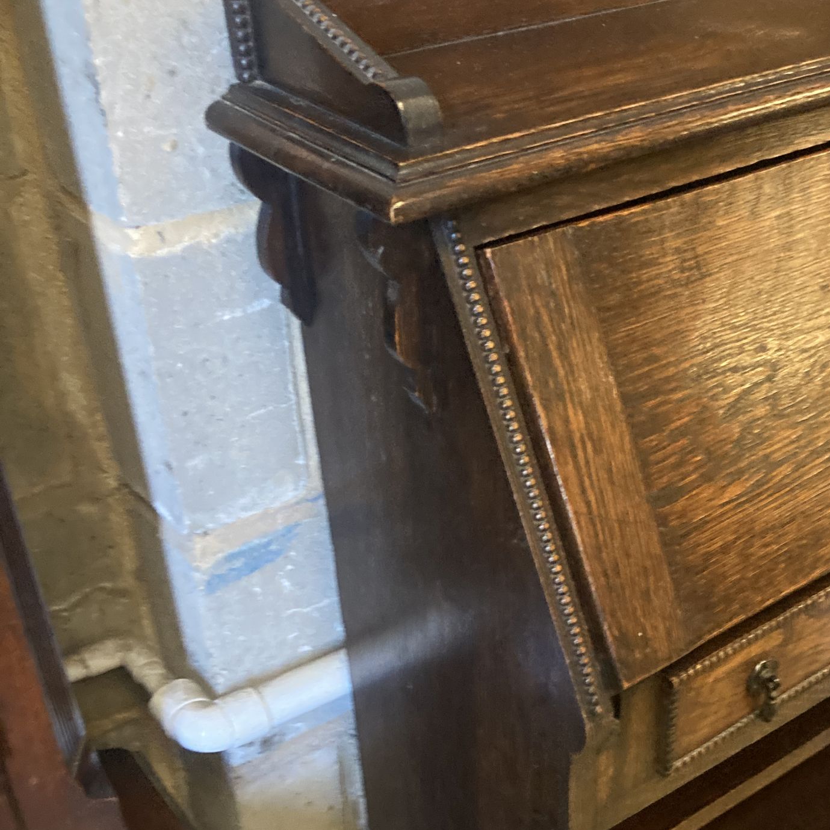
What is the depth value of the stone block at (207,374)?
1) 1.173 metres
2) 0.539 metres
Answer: 1)
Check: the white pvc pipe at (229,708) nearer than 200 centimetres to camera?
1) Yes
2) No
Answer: 1)
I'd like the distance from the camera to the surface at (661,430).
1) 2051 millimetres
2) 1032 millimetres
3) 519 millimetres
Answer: 2)
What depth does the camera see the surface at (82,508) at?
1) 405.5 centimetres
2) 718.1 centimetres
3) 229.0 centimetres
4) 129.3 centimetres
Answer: 4)
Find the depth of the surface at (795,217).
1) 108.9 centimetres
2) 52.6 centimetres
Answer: 1)
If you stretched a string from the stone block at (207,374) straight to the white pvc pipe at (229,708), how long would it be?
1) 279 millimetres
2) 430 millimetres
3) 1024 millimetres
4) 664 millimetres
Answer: 1)
